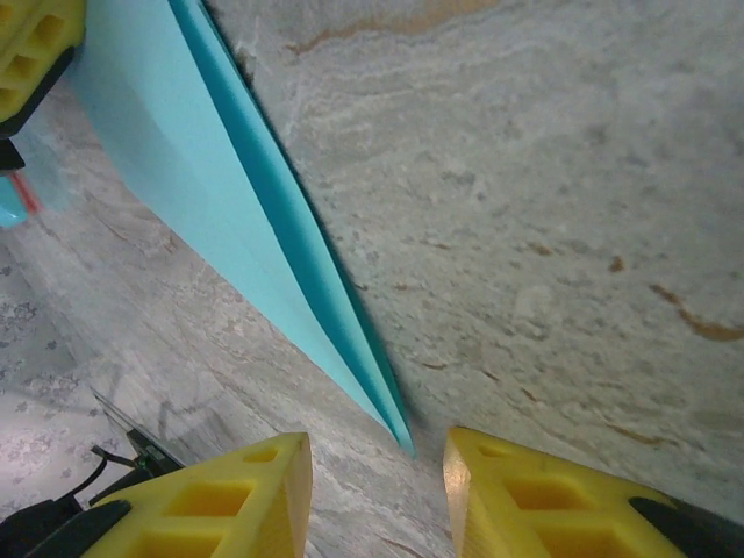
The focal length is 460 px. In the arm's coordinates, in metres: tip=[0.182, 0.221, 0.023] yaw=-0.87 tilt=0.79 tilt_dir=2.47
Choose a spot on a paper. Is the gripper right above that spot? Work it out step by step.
Paper: pixel (179, 124)
Where the gripper would land: (406, 426)
Error right in the image ≈ -0.068 m
Error up in the image ≈ 0.054 m
Image right, in the arm's axes = (cos(yaw), sin(yaw)) = (cos(-0.87), sin(-0.87)) = (0.645, -0.764)
Image up, in the arm's axes = (-sin(yaw), cos(yaw)) = (0.764, 0.645)
Move = error right × image right + error up × image up = -0.068 × (0.645, -0.764) + 0.054 × (0.764, 0.645) = (-0.003, 0.087) m
Goal = tip + move = (0.182, 0.221) + (-0.003, 0.087) = (0.179, 0.308) m
Distance to move = √((-0.003)² + 0.087²) = 0.087 m
Lined up (within 0.02 m)? 0.087 ≥ 0.02, so no
